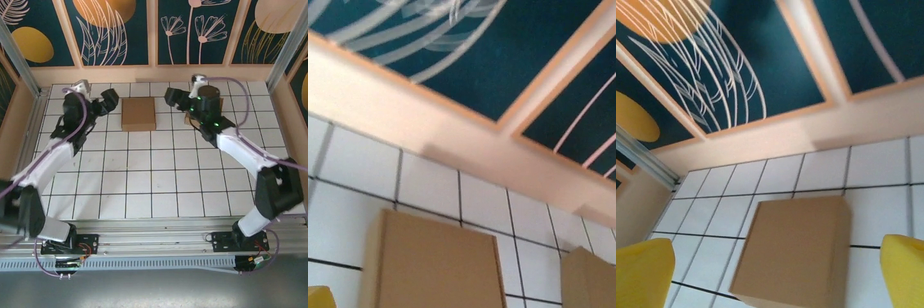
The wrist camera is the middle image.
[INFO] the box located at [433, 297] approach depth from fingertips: 0.168 meters
